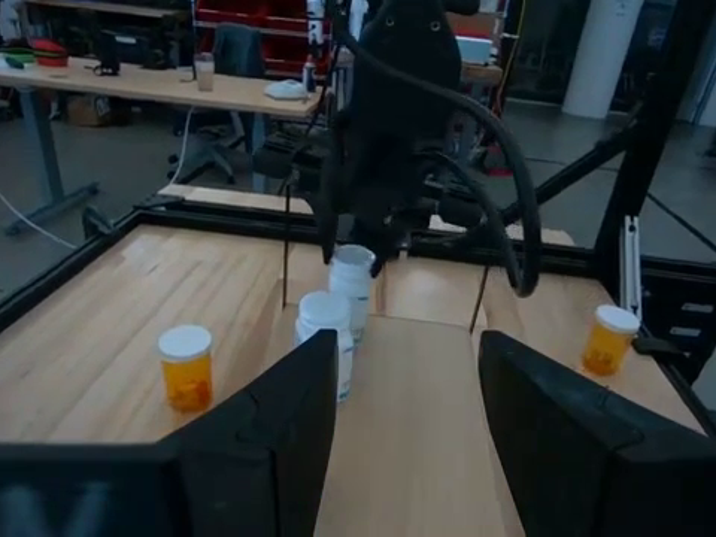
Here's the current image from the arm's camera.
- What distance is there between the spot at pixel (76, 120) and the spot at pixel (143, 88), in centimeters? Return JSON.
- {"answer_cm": 273.2}
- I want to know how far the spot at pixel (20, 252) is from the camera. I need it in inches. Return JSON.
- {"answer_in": 93.7}
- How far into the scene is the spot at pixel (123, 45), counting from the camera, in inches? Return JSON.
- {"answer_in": 96.9}
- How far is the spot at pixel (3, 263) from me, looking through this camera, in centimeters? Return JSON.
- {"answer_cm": 228.4}
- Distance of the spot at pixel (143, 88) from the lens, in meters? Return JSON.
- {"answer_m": 2.242}
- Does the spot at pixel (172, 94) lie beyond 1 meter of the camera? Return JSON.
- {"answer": true}
